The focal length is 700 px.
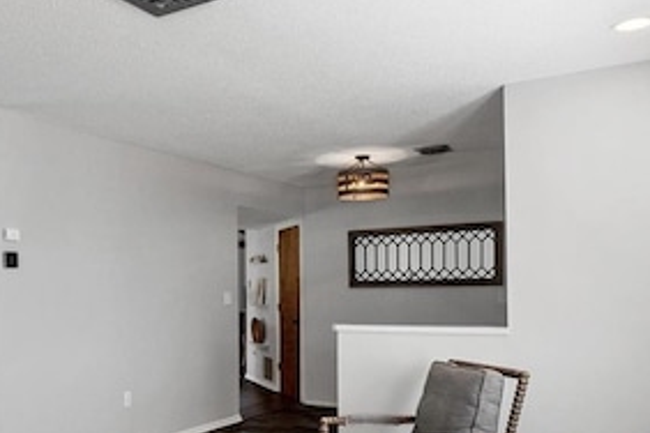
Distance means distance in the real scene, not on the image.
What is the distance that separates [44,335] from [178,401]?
1.68 metres

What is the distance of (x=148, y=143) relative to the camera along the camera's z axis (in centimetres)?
540

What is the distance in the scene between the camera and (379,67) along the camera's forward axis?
3.92 metres

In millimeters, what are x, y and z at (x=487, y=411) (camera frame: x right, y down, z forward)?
(798, 992, 3648)

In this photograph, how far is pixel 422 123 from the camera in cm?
523

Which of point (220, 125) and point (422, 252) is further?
point (422, 252)

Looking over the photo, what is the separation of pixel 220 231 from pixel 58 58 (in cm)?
328

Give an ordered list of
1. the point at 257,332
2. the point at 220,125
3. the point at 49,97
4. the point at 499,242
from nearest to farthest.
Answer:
the point at 49,97 → the point at 220,125 → the point at 499,242 → the point at 257,332

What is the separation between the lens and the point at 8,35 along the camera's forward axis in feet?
10.0

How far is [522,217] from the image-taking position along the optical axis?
4.21 m

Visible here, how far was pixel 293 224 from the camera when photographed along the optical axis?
27.6 ft

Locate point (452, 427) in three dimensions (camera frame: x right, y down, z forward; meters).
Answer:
(0.64, 1.09, 3.65)

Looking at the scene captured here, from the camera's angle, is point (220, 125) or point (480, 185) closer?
point (220, 125)

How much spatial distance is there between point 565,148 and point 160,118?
2.45 meters

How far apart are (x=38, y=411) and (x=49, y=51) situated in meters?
2.39

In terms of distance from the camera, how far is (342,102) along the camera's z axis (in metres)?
4.58

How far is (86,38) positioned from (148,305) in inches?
111

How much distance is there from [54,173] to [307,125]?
1818 mm

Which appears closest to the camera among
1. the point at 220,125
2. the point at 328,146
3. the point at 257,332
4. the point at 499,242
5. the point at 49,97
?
the point at 49,97

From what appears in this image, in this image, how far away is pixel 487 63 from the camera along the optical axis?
395 cm

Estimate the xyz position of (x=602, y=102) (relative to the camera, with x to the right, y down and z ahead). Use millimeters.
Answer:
(1422, -578, 4143)

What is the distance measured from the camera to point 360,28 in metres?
3.34

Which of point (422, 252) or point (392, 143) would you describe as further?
point (422, 252)
